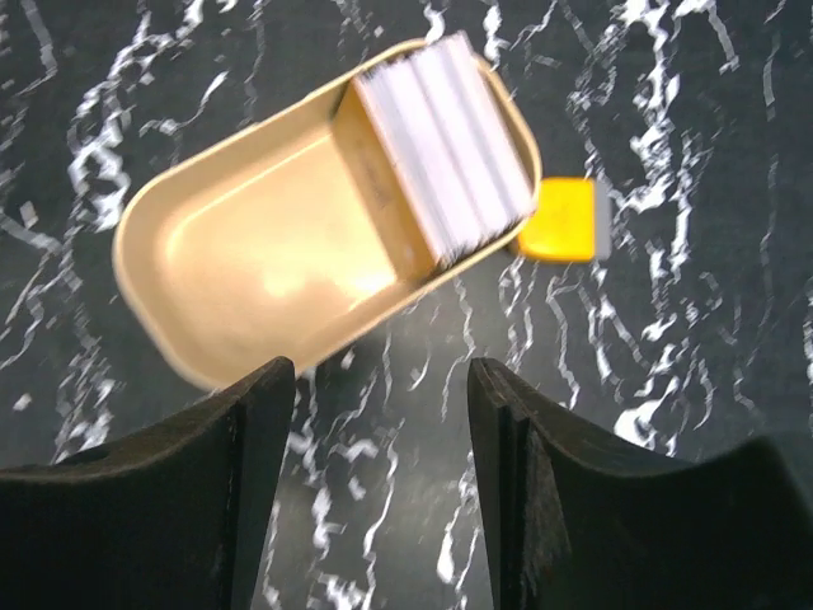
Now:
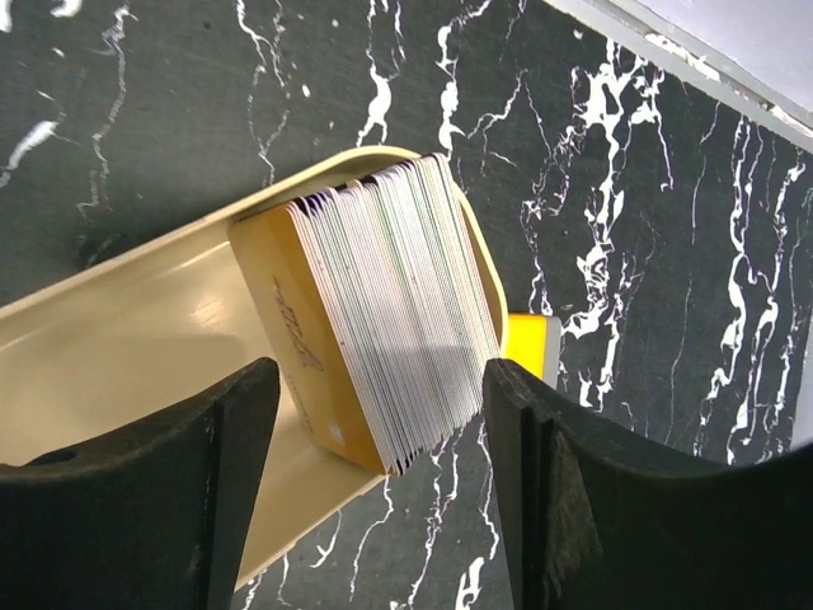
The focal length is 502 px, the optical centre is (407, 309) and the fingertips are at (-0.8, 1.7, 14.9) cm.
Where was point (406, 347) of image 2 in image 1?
[445, 167]
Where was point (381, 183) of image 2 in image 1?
[418, 55]
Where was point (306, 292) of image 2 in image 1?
[372, 137]
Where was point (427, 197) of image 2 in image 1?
[452, 65]
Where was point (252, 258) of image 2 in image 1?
[343, 138]
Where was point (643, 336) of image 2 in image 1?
[719, 210]
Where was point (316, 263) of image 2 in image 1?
[374, 112]
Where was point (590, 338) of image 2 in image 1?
[654, 212]
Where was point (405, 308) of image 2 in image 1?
[442, 139]
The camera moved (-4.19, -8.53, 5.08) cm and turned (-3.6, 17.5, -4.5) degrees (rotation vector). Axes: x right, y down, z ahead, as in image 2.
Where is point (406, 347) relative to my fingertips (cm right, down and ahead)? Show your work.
Match in image 1: (445, 167)
Lens distortion: small
Without the rotation = (445, 167) rotated by (3.6, -17.5, 4.5) degrees = (302, 126)
Parallax in y = 126 - 347 = -221 px
Pixels from centre = 126 - 309 = -183 px
Depth = (focal length · move down - pixels from centre · move ahead) / parallax = (502 · (-8.53) - (-183) · 5.08) / (-221) = (-4282.06 - (-929.64)) / (-221) = -3352.42 / (-221) = 15.2 cm
Right of the camera = (x - centre x) · depth / focal length = (406 - 407) · 15.2 / 502 = 0.0 cm
Down from the camera = (y - centre y) · depth / focal length = (347 - 309) · 15.2 / 502 = 1.2 cm
Offset = (right, down, depth) - fingertips = (0.0, 1.2, 15.2) - (-0.8, 1.7, 14.9) = (0.8, -0.5, 0.3) cm
Between the fingers? maybe
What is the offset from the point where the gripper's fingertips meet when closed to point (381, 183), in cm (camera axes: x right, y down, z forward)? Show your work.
Match in image 1: (418, 55)
Lens distortion: small
Without the rotation = (418, 55) rotated by (3.6, -17.5, 4.5) degrees = (282, -1)
Parallax in y = -1 - 183 = -184 px
Pixels from centre = -1 - 309 = -310 px
Depth = (focal length · move down - pixels from centre · move ahead) / parallax = (502 · (-8.53) - (-310) · 5.08) / (-184) = (-4282.06 - (-1574.8)) / (-184) = -2707.26 / (-184) = 14.7 cm
Right of the camera = (x - centre x) · depth / focal length = (381 - 407) · 14.7 / 502 = -0.8 cm
Down from the camera = (y - centre y) · depth / focal length = (183 - 309) · 14.7 / 502 = -3.7 cm
Offset = (right, down, depth) - fingertips = (-0.8, -3.7, 14.7) - (-0.8, 1.7, 14.9) = (0.0, -5.4, -0.2) cm
Between the fingers? no
